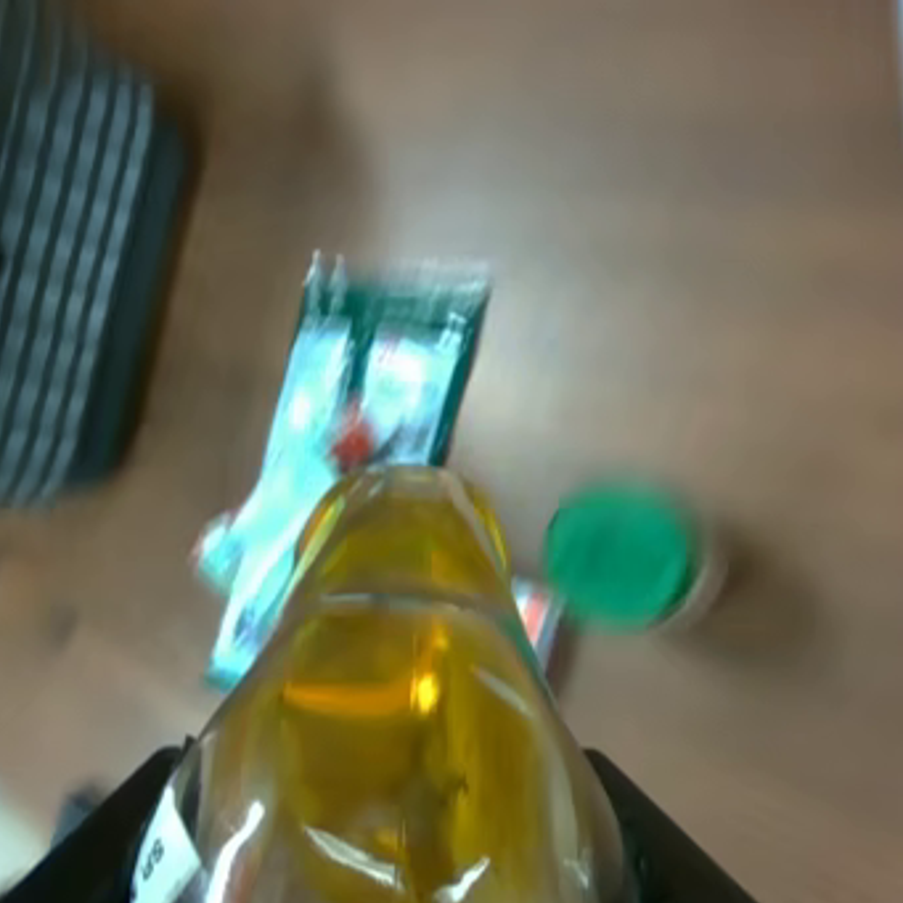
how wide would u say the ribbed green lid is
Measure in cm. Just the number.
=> 6.7
